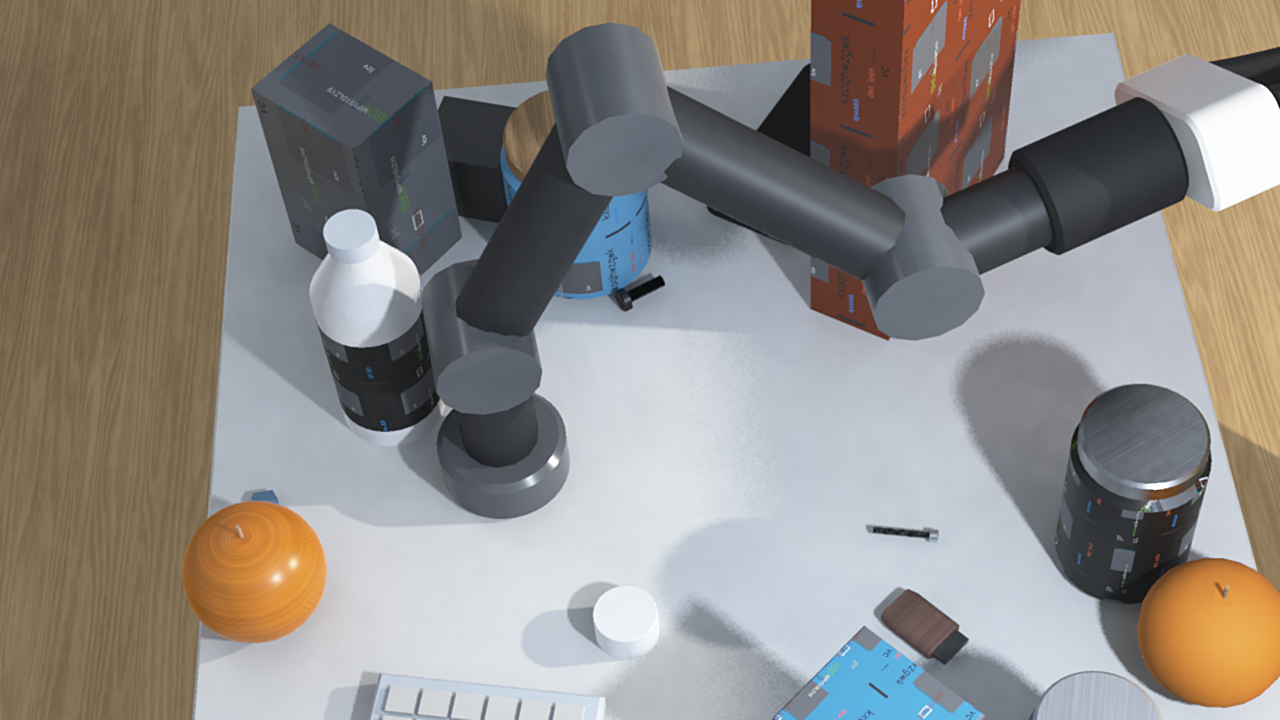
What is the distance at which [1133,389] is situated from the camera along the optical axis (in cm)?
119.3

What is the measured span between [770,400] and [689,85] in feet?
0.911

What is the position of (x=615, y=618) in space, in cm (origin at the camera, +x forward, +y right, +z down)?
(124.2, -1.4, 14.7)

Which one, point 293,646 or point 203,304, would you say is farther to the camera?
point 203,304

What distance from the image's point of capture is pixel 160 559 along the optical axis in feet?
6.951

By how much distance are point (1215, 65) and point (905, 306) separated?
0.706 feet

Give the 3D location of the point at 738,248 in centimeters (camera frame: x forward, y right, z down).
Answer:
(142.9, 6.5, -7.3)

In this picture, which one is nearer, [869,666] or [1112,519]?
[869,666]

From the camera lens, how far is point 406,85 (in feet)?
4.361

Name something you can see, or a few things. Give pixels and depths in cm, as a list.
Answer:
- box (358, 146): 130.3 cm
- cylinder (626, 622): 124.0 cm

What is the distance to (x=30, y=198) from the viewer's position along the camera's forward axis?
2416 mm

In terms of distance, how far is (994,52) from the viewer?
133.8 centimetres

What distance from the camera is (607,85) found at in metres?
1.076

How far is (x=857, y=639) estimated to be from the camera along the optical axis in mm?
1102

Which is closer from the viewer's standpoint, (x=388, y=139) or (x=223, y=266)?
(x=388, y=139)

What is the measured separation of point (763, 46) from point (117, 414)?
0.833 m

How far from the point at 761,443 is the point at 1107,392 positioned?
233 millimetres

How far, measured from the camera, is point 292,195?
1.405 m
